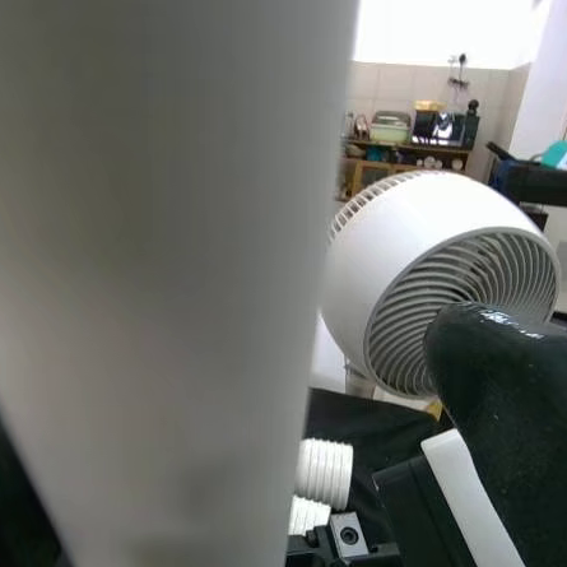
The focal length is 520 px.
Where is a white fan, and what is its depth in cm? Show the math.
Location: (428, 240)
Opposite edges: (332, 334), (520, 212)
Span in the image = sqrt((520 - 332)**2 + (334 - 212)**2) = 224 px
True span ~ 23.9 cm
Distance = focal length * true span / span in the image = 520 * 23.9 / 224 = 55.5 cm
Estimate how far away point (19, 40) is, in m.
0.043
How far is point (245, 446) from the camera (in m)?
0.065
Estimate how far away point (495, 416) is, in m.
0.075
